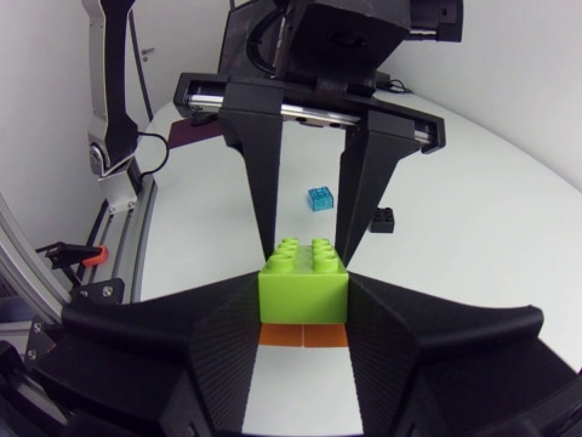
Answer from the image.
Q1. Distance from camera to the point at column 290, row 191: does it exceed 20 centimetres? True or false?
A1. true

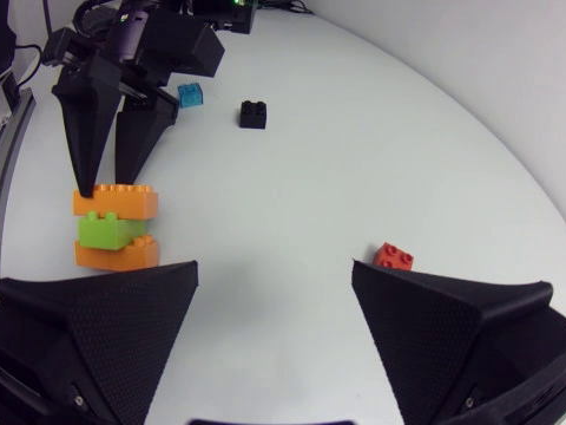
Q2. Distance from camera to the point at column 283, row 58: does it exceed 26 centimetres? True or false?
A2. true

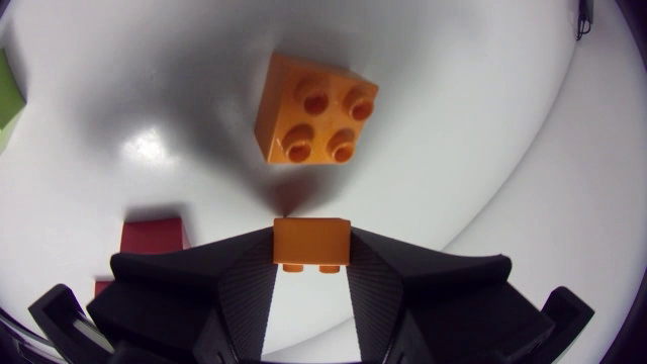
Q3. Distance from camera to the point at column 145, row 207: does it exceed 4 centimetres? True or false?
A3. true

